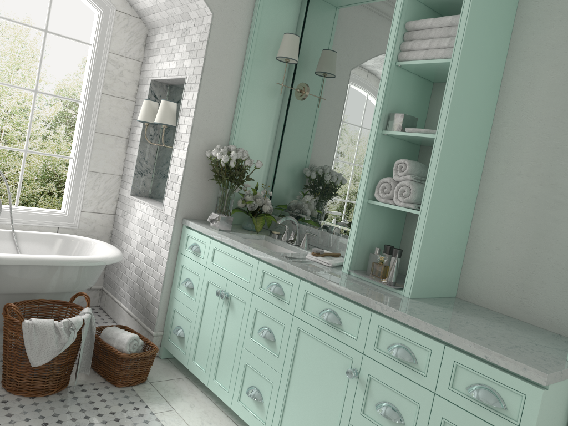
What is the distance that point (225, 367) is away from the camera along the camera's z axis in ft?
10.7

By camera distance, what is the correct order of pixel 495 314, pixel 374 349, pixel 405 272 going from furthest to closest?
pixel 405 272 → pixel 495 314 → pixel 374 349

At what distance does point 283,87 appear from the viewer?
13.9ft

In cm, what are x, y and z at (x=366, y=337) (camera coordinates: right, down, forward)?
(40, 70, 239)

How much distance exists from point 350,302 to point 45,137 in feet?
26.8

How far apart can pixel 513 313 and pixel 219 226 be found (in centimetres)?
201

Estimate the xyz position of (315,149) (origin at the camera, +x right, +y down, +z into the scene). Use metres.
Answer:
(0.25, -0.34, 3.89)

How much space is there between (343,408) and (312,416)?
240mm

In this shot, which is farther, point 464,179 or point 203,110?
point 203,110

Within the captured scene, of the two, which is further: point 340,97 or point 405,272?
point 340,97

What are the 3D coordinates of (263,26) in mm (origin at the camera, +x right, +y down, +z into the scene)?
(-166, -1359, 4024)

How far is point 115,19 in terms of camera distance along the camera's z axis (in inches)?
178

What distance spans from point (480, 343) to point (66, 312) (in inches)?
108

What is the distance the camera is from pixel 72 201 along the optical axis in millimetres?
4527

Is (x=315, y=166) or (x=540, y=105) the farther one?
(x=315, y=166)

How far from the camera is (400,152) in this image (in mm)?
3023

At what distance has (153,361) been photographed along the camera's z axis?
152 inches

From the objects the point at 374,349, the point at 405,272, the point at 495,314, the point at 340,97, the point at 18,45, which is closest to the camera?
the point at 374,349

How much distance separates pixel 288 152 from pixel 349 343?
202 centimetres

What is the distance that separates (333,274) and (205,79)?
6.29ft

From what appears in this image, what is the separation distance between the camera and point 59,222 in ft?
14.7

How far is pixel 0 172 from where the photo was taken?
13.1 ft

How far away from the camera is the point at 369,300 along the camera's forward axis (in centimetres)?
239
